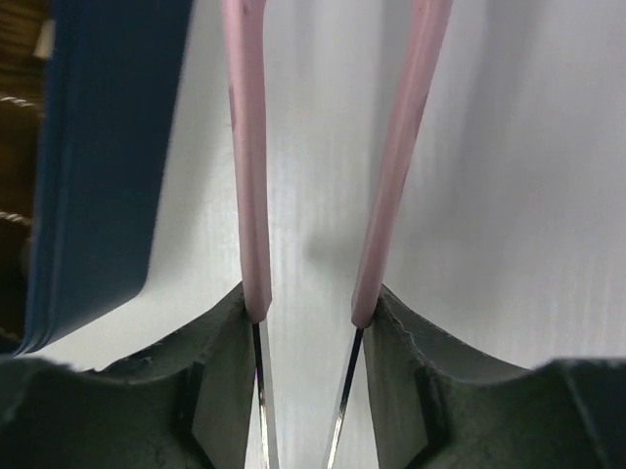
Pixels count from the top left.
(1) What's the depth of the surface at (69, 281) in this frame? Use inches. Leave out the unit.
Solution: 5.8
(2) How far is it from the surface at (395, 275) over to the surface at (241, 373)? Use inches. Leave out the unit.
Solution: 3.3
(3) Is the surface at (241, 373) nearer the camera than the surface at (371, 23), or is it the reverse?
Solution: surface at (241, 373)
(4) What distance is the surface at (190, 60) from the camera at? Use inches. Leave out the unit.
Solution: 6.6
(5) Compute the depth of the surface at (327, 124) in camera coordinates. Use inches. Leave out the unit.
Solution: 6.2
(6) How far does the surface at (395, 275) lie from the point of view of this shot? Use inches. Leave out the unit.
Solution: 6.5
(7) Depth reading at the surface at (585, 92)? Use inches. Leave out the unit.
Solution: 5.3
